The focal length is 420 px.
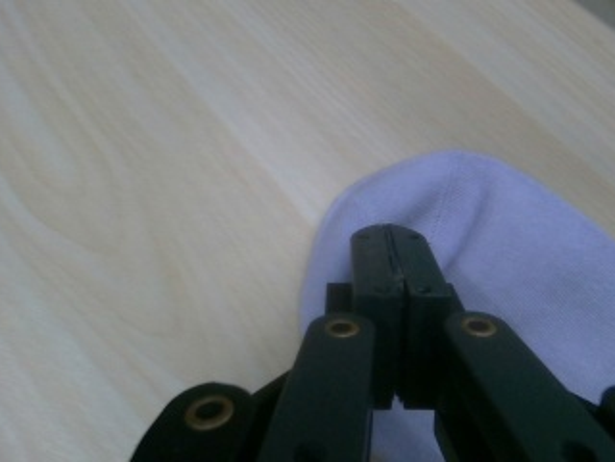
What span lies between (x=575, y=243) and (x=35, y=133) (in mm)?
161

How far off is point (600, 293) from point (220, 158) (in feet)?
0.364

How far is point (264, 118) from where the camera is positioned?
0.137 meters

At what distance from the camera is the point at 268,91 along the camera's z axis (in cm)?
14.1

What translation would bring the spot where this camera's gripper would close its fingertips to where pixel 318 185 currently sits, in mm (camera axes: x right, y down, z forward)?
(-16, -20, 16)

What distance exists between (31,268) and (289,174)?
77 mm

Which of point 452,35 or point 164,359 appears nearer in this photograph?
point 164,359

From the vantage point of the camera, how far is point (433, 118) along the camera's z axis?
13.4 cm

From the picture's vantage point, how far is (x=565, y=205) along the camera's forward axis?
0.117 meters

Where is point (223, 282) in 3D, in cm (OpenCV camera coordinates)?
(-2.3, 1.4, 11.9)

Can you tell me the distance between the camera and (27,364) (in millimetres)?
114

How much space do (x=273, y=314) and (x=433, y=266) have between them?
0.053m

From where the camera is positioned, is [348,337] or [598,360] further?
[598,360]

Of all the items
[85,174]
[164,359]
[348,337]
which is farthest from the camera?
[85,174]

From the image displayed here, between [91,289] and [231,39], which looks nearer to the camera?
[91,289]

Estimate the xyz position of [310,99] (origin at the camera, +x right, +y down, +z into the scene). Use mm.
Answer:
(1, -44, 139)

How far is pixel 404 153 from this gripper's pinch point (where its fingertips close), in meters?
0.038

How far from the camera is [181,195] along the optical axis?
0.423 feet

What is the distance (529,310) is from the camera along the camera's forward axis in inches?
3.65

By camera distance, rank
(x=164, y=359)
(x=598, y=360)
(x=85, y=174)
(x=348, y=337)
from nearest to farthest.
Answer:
1. (x=348, y=337)
2. (x=598, y=360)
3. (x=164, y=359)
4. (x=85, y=174)

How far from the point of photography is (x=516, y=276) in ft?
0.311

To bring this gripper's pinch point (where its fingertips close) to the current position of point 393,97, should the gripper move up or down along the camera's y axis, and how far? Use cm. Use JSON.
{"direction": "up", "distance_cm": 5.1}

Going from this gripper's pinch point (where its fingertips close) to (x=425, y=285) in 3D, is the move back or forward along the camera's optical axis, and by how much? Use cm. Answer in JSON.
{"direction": "back", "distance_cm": 4.1}

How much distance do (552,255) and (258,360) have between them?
0.078 meters

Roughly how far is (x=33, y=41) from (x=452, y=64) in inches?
5.75

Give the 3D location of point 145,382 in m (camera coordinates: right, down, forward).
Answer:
(-0.041, 0.038, 0.110)

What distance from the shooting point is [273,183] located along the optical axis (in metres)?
0.129
